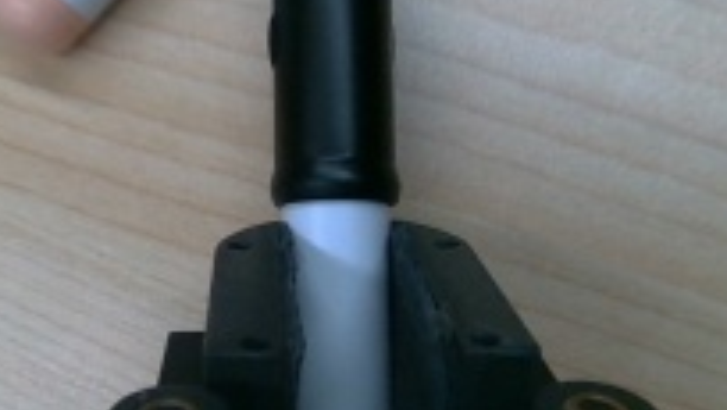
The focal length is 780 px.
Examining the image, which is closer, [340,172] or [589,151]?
[340,172]

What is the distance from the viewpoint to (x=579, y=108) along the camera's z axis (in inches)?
4.79

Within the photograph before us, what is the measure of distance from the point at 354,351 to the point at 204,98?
53 millimetres

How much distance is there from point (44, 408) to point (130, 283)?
2.4 cm

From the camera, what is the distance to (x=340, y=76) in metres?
0.088

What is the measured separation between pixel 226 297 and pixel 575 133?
6.6 centimetres

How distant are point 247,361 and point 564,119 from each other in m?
0.071

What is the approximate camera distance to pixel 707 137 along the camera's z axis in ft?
0.397

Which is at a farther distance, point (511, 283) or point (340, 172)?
point (511, 283)

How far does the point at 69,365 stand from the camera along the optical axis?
11.7 cm

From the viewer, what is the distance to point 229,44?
12.2 cm

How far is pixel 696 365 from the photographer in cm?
11.8

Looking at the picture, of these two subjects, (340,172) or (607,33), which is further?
(607,33)

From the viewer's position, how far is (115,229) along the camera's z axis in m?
0.119

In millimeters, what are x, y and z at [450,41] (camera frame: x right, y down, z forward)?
(13, -25, 123)

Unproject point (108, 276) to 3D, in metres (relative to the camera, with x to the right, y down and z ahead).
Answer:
(-0.040, 0.011, 0.118)

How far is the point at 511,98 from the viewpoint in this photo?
4.80 inches
